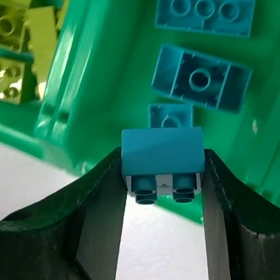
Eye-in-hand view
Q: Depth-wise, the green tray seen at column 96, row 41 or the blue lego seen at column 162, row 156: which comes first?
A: blue lego
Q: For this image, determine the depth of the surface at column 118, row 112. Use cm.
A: 26.2
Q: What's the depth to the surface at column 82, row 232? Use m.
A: 0.081
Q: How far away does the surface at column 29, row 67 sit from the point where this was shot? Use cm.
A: 25.5
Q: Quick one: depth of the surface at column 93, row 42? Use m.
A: 0.176
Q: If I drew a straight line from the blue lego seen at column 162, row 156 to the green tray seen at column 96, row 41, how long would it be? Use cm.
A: 7.9
